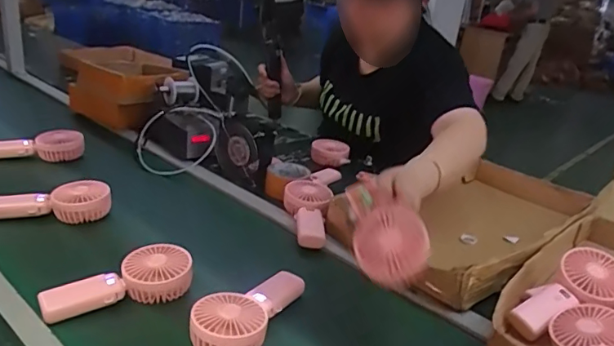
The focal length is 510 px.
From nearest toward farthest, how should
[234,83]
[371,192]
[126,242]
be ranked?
[371,192]
[126,242]
[234,83]

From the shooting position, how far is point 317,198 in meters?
0.901

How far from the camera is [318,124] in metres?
1.382

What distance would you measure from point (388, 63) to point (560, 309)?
2.249 ft

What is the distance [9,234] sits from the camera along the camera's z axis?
763 mm

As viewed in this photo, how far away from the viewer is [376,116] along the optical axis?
1136 millimetres

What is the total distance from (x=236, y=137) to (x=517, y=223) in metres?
0.569

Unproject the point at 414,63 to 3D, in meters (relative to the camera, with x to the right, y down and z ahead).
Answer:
(0.233, -0.238, 1.106)

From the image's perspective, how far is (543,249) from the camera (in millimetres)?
813

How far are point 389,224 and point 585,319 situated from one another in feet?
0.879

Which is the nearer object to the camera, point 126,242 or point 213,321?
point 213,321

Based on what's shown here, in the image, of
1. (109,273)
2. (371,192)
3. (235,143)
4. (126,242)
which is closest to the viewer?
(109,273)

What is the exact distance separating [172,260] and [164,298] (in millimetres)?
48

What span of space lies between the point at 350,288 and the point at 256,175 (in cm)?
37.9

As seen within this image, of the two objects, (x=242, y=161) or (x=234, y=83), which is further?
(x=234, y=83)

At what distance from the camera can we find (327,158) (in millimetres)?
1173

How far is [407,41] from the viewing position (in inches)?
43.63

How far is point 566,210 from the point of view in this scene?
101.6cm

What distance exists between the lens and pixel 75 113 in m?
1.200

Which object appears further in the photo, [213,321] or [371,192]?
[371,192]

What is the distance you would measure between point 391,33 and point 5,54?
95.9 centimetres

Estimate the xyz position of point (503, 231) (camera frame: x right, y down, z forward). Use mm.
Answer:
(365, 109, 950)

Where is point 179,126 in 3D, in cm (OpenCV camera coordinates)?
(-26.5, -9.6, 106.1)
